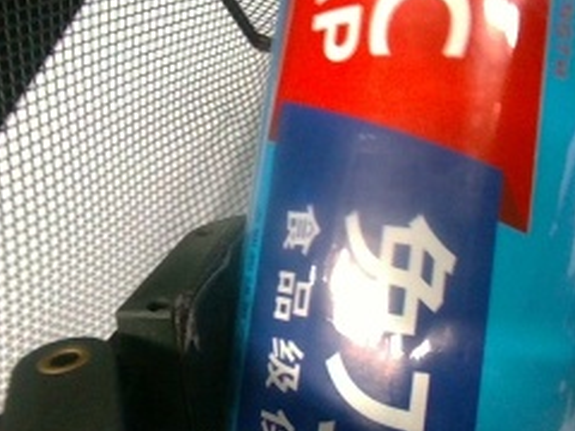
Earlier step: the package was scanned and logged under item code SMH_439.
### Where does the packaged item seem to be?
Against a mesh-sided container or basket

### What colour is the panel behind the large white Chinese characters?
The panel is dark blue.

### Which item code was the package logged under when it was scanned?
The package was logged under item code SMH_439.

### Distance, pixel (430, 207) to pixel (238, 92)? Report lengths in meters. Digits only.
0.20

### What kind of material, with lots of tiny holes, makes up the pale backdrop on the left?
Mesh

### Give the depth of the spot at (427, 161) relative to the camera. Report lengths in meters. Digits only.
0.06

